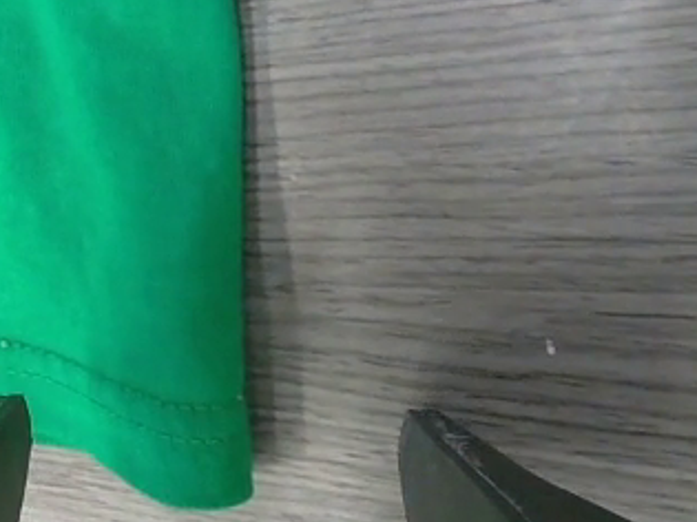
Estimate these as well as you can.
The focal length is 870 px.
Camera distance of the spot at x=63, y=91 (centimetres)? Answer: The distance from the camera to the spot at x=63, y=91 is 14.9 centimetres.
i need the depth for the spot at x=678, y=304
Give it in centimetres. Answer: Measured from the camera, the spot at x=678, y=304 is 13.4 centimetres away.
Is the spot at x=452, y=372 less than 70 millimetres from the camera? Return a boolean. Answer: false
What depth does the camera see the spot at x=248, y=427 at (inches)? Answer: In camera coordinates, the spot at x=248, y=427 has a depth of 6.2 inches.
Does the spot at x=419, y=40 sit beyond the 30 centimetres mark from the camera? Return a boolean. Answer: false
